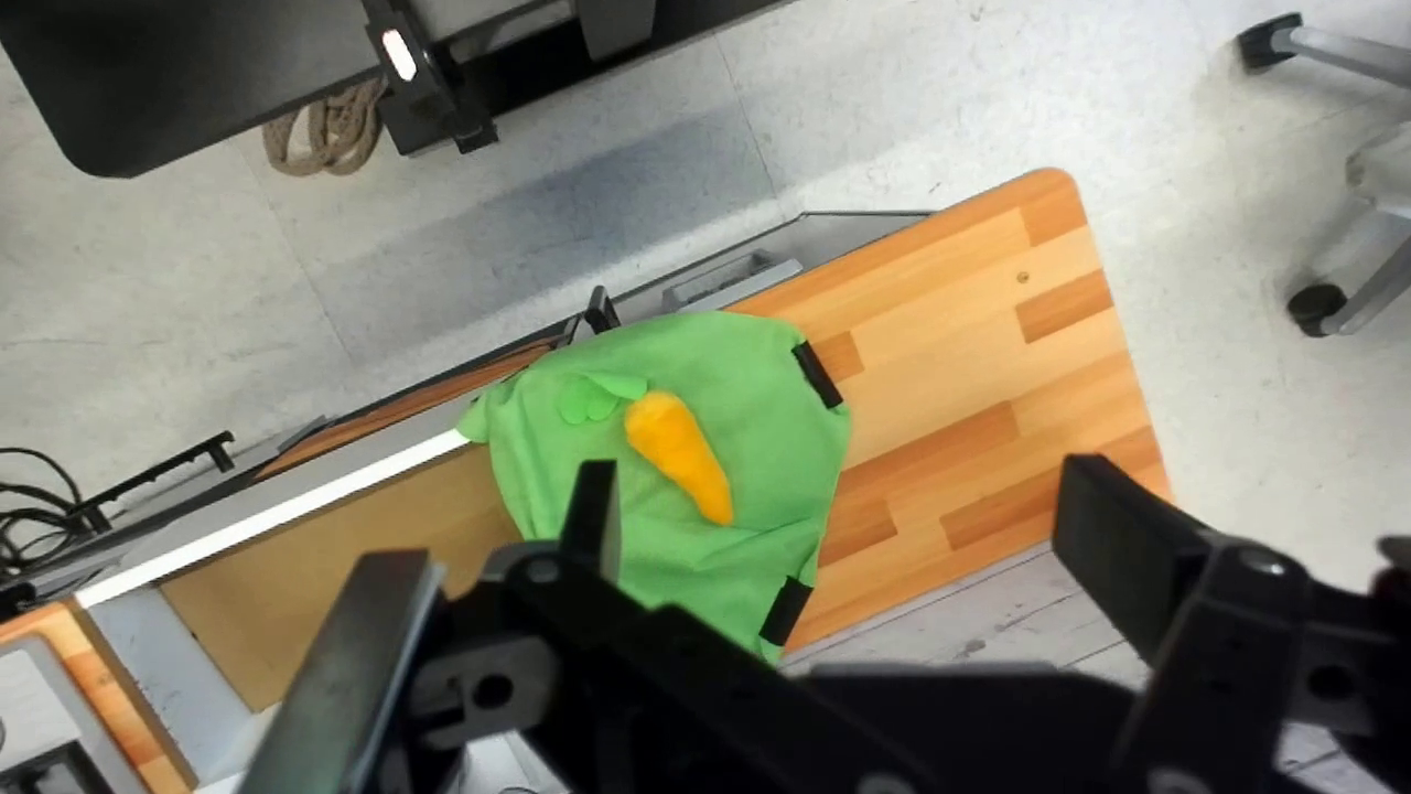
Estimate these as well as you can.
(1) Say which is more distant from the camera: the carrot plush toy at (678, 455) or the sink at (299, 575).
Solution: the sink
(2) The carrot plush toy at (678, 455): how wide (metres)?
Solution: 0.036 m
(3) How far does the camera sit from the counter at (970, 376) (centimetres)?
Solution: 55.4 cm
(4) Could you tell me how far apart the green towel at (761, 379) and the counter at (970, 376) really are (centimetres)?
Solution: 14.5 cm
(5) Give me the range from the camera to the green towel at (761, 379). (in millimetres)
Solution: 541 mm
